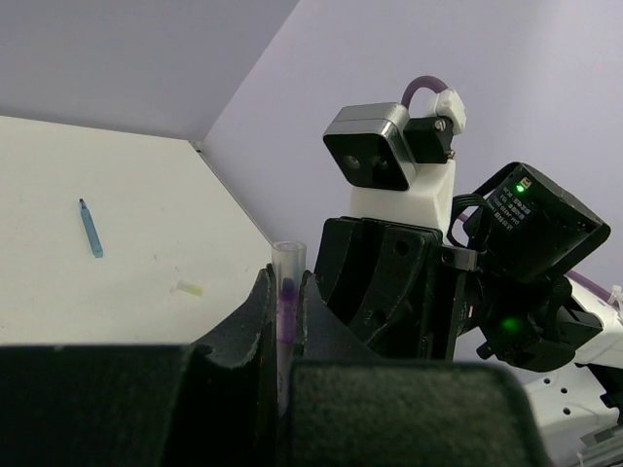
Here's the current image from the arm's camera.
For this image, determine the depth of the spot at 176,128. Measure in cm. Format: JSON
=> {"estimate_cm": 85.1}
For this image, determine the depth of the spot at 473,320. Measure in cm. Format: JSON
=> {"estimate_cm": 23.5}
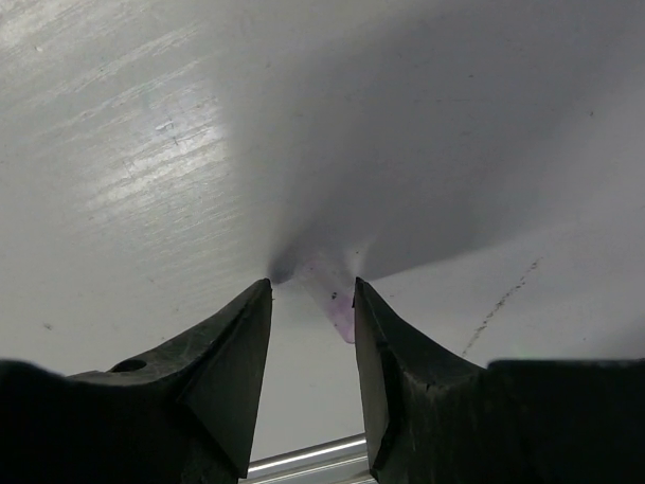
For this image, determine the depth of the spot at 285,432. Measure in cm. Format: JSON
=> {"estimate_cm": 22.1}
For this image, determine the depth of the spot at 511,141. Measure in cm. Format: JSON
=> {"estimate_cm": 12.3}
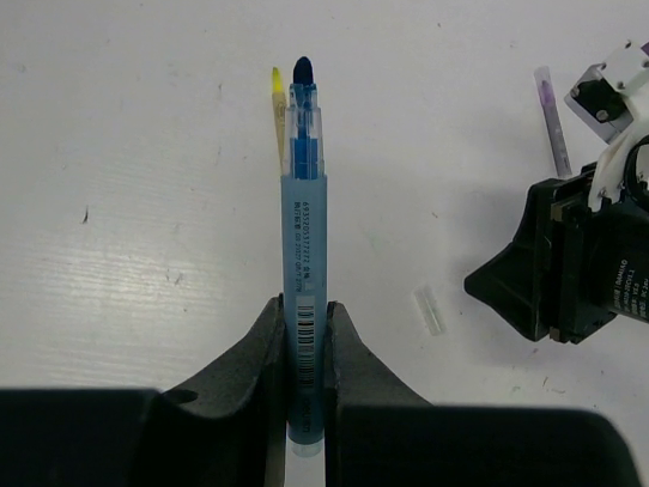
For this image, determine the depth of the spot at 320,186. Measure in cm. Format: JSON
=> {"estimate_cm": 11.0}
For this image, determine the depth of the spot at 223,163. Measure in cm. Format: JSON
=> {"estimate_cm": 37.5}
